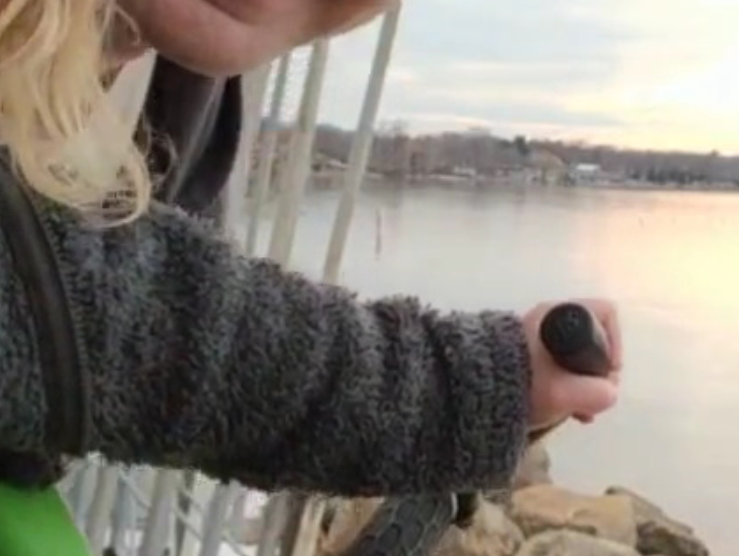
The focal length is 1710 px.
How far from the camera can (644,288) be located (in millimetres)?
20891

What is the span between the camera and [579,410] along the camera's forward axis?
1326mm

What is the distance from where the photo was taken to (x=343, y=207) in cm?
276

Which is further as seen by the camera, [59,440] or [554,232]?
[554,232]

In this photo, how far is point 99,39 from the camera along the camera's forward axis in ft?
4.20

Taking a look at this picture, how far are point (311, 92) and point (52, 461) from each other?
158 cm

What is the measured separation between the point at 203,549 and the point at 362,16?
5.27 ft

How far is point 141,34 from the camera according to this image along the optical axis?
1.58 m

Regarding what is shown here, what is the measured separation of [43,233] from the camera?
1178 mm

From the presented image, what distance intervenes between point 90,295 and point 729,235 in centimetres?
3745

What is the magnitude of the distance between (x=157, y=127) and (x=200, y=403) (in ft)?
1.86

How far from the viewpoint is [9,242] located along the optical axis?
3.81 feet

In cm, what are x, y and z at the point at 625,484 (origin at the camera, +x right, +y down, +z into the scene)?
(156, 126, 1045)

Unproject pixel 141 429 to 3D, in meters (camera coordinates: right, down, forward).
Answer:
(-0.16, 0.11, 1.24)

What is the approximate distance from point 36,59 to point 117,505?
260 cm

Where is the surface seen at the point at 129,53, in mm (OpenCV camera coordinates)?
(-222, -209, 1615)

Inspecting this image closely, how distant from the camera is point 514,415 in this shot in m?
1.32

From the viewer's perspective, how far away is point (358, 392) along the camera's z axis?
1.30 m

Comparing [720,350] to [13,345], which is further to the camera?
[720,350]

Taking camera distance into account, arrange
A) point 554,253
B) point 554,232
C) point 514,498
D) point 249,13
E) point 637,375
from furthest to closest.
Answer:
point 554,232, point 554,253, point 637,375, point 514,498, point 249,13

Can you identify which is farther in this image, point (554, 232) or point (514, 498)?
point (554, 232)

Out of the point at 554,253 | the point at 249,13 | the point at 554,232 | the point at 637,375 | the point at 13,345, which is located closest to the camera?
the point at 13,345

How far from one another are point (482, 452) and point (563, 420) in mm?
73
